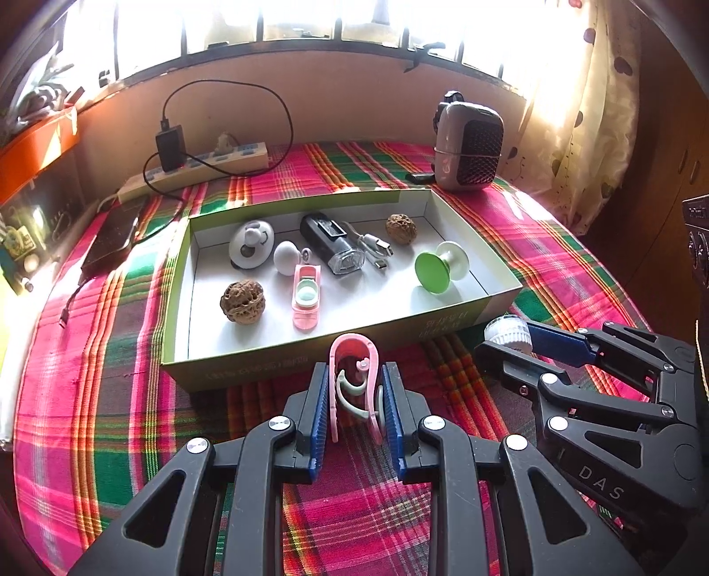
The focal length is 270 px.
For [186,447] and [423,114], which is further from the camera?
[423,114]

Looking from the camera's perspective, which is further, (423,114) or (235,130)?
(423,114)

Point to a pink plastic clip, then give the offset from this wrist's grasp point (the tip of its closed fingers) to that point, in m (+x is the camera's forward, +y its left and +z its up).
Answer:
(353,380), offset (-0.010, 0.000, -0.001)

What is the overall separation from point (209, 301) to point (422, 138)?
1.838 ft

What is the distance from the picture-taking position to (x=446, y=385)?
16.0 cm

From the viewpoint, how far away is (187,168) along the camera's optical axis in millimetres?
319

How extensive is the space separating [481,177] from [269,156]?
0.342m

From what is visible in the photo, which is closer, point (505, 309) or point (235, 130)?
point (505, 309)

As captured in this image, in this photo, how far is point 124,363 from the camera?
0.143m

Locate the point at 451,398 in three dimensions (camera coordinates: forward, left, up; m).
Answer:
(0.154, -0.060, -0.060)

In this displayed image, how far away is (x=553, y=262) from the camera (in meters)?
0.265

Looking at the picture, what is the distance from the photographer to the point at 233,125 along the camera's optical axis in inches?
15.03

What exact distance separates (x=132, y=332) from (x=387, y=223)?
23.8 centimetres

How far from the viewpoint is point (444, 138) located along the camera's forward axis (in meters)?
0.295

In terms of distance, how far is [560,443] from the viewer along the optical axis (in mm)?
62

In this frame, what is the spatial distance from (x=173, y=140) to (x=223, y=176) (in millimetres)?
107

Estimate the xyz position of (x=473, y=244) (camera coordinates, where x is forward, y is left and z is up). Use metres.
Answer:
(0.220, -0.104, 0.049)

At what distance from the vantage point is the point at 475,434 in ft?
0.453
